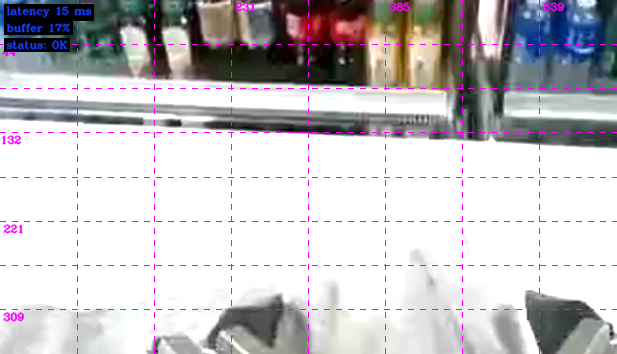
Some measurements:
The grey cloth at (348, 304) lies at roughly 22.3 cm from the camera.
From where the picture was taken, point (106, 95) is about 112.6 cm away.
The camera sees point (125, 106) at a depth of 112.3 cm.
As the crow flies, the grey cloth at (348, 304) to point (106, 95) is 98.9 cm.
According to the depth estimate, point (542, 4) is 98.4 cm from the camera.
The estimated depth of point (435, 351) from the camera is 20.3 cm.
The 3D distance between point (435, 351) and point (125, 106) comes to 100.1 cm.
